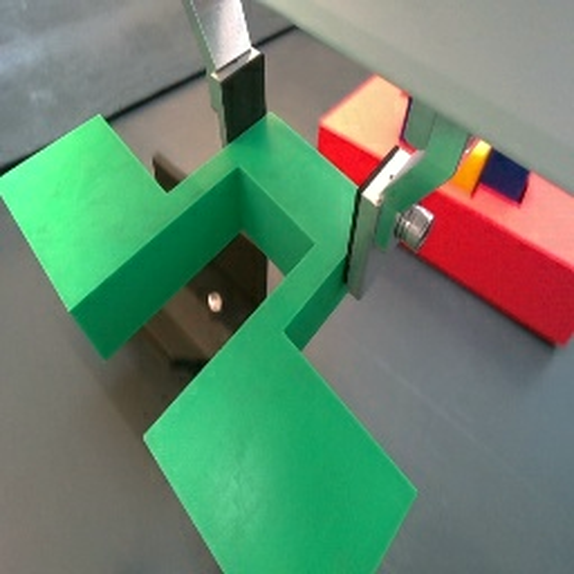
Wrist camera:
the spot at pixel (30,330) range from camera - 0.246 meters
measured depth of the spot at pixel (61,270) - 0.125 meters
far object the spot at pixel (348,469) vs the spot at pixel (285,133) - The spot at pixel (285,133)
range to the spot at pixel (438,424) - 0.226 meters
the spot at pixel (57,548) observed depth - 0.179 meters
